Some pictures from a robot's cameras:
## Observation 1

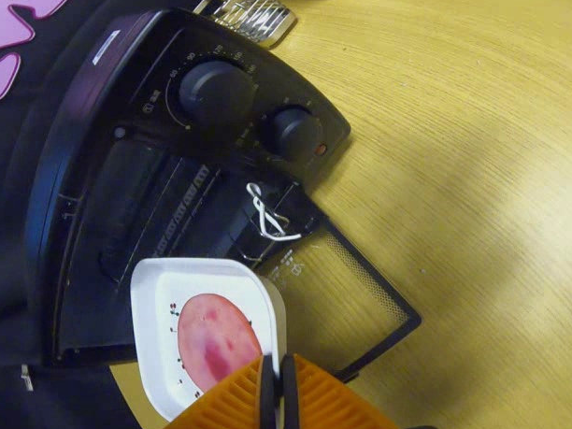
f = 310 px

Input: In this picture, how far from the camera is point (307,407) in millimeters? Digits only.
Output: 90
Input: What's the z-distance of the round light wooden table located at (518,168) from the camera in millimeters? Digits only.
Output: 179
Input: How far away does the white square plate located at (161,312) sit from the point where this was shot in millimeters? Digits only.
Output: 225
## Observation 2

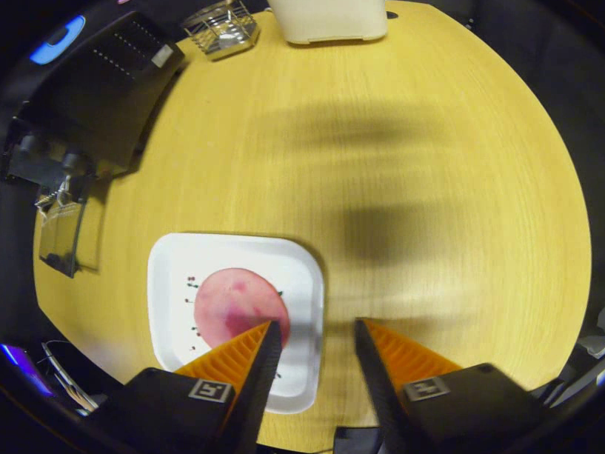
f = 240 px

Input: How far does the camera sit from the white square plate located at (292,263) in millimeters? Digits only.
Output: 169
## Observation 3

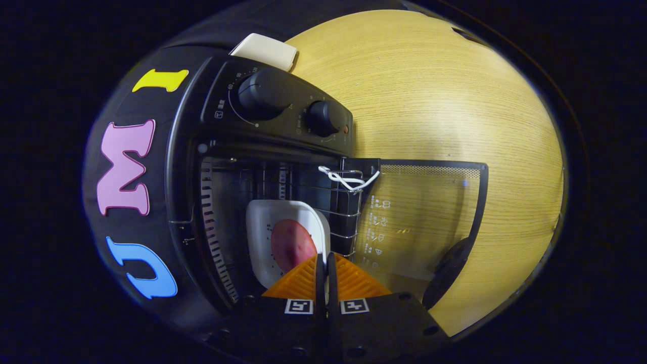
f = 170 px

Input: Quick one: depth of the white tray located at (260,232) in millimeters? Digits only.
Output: 199
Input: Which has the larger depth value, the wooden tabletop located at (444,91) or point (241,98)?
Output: wooden tabletop located at (444,91)
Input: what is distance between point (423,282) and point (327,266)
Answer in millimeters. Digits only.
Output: 156
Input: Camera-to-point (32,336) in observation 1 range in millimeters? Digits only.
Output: 166
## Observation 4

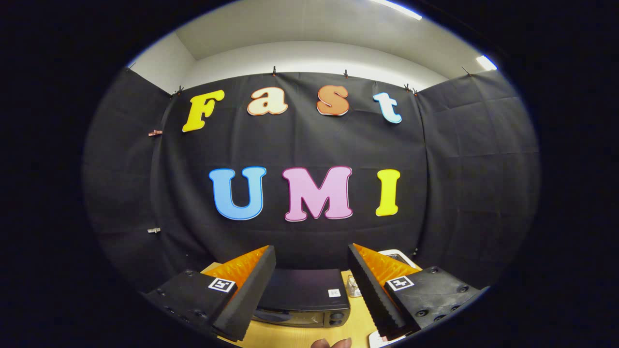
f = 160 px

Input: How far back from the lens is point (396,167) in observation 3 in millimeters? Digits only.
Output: 186
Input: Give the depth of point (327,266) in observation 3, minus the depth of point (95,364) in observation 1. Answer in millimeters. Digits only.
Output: -96
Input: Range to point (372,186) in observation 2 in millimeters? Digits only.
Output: 163
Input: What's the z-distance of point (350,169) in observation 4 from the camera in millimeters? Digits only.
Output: 845
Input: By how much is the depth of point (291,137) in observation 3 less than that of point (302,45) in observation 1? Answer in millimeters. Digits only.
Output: 203
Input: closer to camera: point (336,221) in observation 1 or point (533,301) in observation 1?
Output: point (533,301) in observation 1
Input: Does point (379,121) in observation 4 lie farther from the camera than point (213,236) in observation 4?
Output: Yes
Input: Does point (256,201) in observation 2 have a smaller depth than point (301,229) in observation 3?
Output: No
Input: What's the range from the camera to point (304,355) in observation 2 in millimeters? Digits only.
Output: 156
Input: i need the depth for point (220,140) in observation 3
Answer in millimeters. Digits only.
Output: 73
